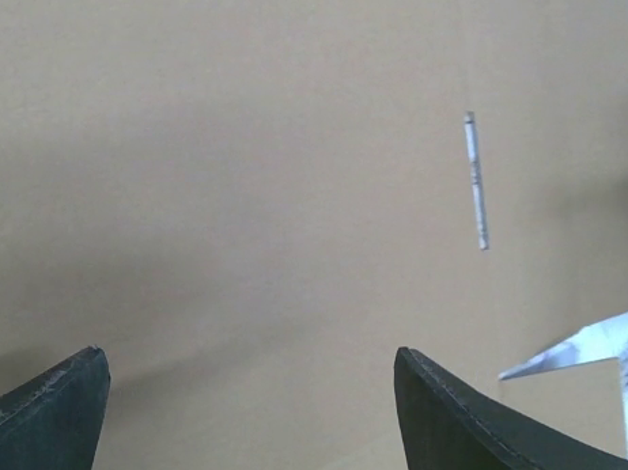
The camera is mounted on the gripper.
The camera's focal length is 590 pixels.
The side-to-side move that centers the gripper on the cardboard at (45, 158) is 5.8 centimeters to the left.
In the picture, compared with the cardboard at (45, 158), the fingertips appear lower.
